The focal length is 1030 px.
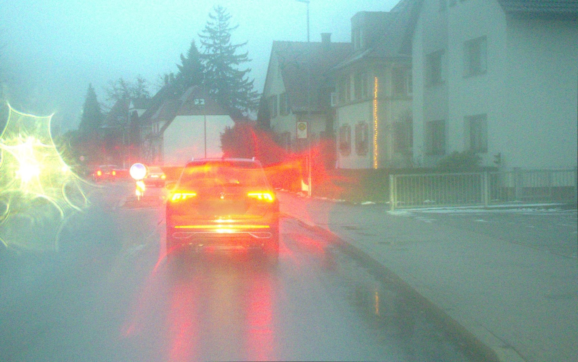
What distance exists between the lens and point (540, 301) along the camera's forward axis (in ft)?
34.6

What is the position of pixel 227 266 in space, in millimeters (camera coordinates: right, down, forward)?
(-890, 1313, 15377)

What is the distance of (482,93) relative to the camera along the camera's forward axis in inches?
1501

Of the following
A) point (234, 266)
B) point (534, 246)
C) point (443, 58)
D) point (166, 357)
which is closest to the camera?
point (166, 357)

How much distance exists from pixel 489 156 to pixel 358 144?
20.4 meters

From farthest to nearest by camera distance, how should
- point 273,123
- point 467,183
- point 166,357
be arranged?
point 273,123
point 467,183
point 166,357

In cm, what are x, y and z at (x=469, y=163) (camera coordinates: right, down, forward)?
(636, -47, 3596)

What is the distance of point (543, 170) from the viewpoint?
3523 centimetres

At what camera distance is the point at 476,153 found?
119 feet

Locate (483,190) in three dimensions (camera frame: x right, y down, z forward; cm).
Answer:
(669, 43, 3511)

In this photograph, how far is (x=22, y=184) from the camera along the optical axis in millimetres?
55124

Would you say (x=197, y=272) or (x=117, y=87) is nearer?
(x=197, y=272)

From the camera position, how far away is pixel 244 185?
15.5 m

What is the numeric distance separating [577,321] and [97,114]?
31.1m

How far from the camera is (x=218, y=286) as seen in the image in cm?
1544

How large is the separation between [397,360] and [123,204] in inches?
1246

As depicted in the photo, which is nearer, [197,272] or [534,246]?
[197,272]

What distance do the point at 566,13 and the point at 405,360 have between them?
29.0 meters

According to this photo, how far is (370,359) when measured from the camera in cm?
820

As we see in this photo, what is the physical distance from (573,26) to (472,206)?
930 centimetres

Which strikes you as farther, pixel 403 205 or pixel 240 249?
pixel 403 205

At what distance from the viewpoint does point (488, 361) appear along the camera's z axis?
314 inches

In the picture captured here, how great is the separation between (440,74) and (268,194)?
2910 centimetres
